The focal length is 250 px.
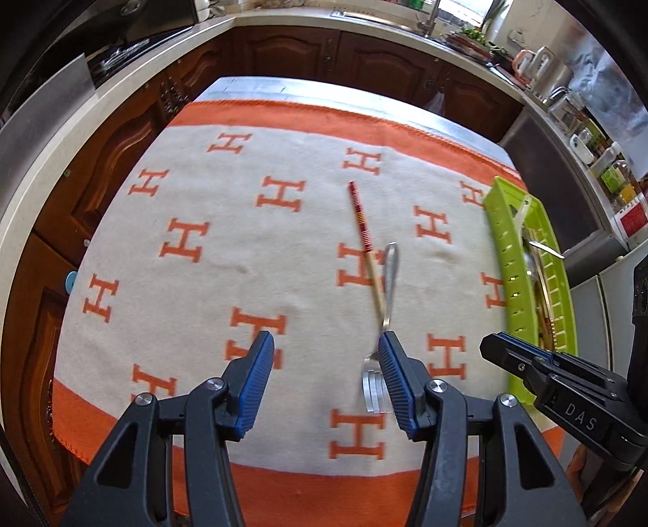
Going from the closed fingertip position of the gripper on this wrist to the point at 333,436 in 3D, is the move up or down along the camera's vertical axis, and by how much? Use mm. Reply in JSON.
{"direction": "down", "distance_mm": 92}

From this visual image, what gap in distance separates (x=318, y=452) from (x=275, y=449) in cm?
3.3

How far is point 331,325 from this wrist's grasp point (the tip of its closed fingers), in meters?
0.073

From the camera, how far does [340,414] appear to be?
174 mm

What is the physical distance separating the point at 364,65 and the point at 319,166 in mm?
684

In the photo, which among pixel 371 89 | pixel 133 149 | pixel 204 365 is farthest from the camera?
pixel 371 89

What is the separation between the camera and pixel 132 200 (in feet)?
0.729

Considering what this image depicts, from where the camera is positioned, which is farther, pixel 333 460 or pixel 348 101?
pixel 348 101

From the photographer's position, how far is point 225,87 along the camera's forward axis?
0.346 metres

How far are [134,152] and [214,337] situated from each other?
0.414m

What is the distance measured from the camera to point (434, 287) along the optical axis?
9.13 inches

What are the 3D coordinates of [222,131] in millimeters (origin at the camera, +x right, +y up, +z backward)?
(-137, 197, -282)

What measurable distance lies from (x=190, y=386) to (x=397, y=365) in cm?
16.3

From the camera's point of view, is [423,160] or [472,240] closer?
[472,240]

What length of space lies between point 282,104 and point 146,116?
286 mm

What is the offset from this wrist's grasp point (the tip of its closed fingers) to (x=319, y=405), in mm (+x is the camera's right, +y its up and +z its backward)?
(-2, -67, -45)

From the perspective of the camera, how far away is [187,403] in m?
0.064

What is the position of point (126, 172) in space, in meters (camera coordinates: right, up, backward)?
(-0.360, 0.188, -0.323)

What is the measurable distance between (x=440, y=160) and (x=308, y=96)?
0.249m

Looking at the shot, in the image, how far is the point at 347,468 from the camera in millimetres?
156

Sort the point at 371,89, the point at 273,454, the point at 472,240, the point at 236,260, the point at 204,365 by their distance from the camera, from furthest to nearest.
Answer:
the point at 371,89 → the point at 472,240 → the point at 236,260 → the point at 204,365 → the point at 273,454

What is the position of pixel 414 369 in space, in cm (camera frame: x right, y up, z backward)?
(3.6, -3.7, -8.9)

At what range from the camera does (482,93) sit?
1.969ft

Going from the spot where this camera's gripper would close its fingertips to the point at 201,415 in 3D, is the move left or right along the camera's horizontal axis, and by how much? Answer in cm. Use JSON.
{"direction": "left", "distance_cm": 3.6}

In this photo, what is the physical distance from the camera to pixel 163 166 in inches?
9.72

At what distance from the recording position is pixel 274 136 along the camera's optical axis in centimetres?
28.7
